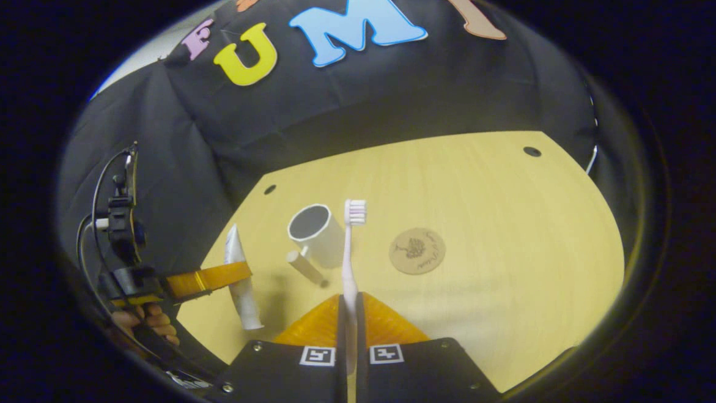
[request] Identify whichever of the surface at column 354, row 292 and the surface at column 430, row 236 lies farther from the camera.
[reply] the surface at column 430, row 236
[request] how far apart the surface at column 423, row 339 and the surface at column 499, row 114
Roughly is fine. Say it as you would aloud.
[reply] sixty-six centimetres
[request] What distance separates the surface at column 499, row 114 from the camera? Roughly is fine. Say it as you would aloud.
[reply] forty-three centimetres
[request] I want to know how far the surface at column 365, row 300 is from the camera. Roughly is fine. Say it as you would aloud.
[reply] thirteen centimetres
[request] Work out which of the surface at column 479, row 173 and the surface at column 299, row 270 is closer to the camera.
[reply] the surface at column 299, row 270
